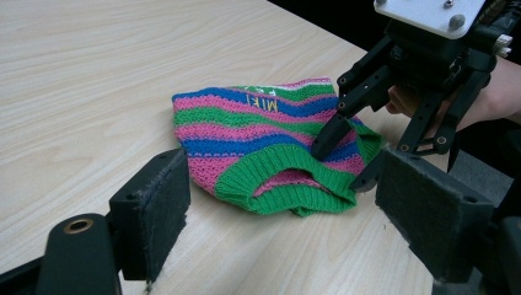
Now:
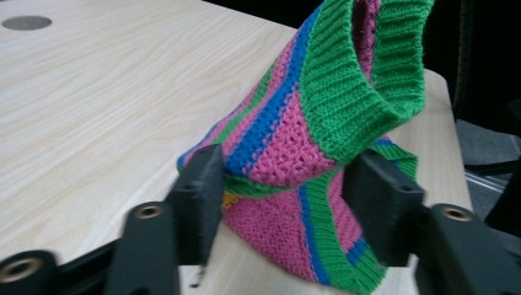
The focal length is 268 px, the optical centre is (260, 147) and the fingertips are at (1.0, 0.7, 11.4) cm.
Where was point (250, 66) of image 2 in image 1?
[282, 53]
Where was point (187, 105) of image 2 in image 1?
[225, 70]
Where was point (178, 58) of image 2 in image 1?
[224, 34]
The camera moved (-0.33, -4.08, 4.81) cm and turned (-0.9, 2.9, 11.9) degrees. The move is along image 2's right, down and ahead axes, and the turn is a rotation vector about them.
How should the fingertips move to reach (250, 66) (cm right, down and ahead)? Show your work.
In image 1: (282, 53)
Lens distortion: small
Without the rotation = (282, 53) rotated by (0.9, -2.9, -11.9) degrees = (248, 47)
Shift in y = 47 - 66 = -19 px
Pixels from centre = 47 - 147 = -100 px
Depth = (focal length * move down - pixels from centre * move ahead) / shift = (268 * (-4.08) - (-100) * 4.81) / (-19) = (-1093.44 - (-481)) / (-19) = -612.44 / (-19) = 32.2 cm
Right of the camera = (x - centre x) * depth / focal length = (250 - 260) * 32.2 / 268 = -1.2 cm
Down from the camera = (y - centre y) * depth / focal length = (66 - 147) * 32.2 / 268 = -9.7 cm
Offset = (right, down, depth) - fingertips = (-1.2, -9.7, 32.2) - (1.0, 0.7, 11.4) = (-2.2, -10.4, 20.8) cm
Between the fingers? no
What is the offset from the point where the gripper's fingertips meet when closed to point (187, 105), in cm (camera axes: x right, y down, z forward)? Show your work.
In image 1: (225, 70)
Lens distortion: small
Without the rotation = (225, 70) rotated by (0.9, -2.9, -11.9) degrees = (195, 75)
Shift in y = 75 - 105 = -30 px
Pixels from centre = 75 - 147 = -72 px
Depth = (focal length * move down - pixels from centre * move ahead) / shift = (268 * (-4.08) - (-72) * 4.81) / (-30) = (-1093.44 - (-346.32)) / (-30) = -747.12 / (-30) = 24.9 cm
Right of the camera = (x - centre x) * depth / focal length = (187 - 260) * 24.9 / 268 = -6.8 cm
Down from the camera = (y - centre y) * depth / focal length = (105 - 147) * 24.9 / 268 = -3.9 cm
Offset = (right, down, depth) - fingertips = (-6.8, -3.9, 24.9) - (1.0, 0.7, 11.4) = (-7.8, -4.6, 13.5) cm
Between the fingers? no
